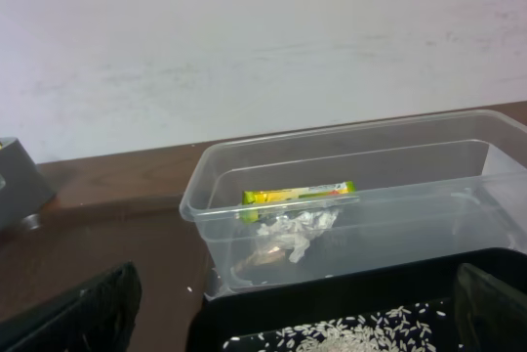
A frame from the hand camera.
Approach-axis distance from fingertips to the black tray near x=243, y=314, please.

Approximately 11.2 cm

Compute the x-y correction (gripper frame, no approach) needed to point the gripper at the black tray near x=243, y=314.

3.9 cm left, 13.6 cm down

